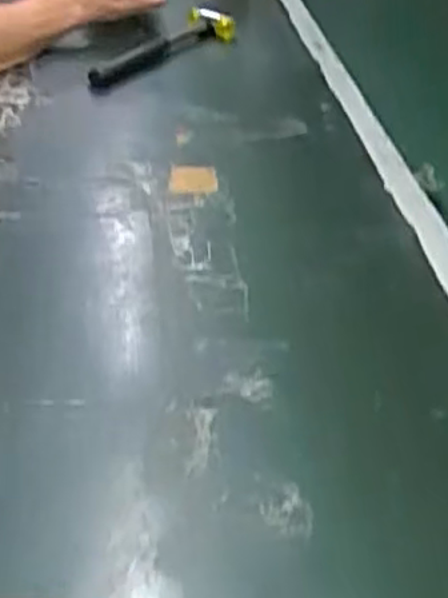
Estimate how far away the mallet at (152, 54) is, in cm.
95.8
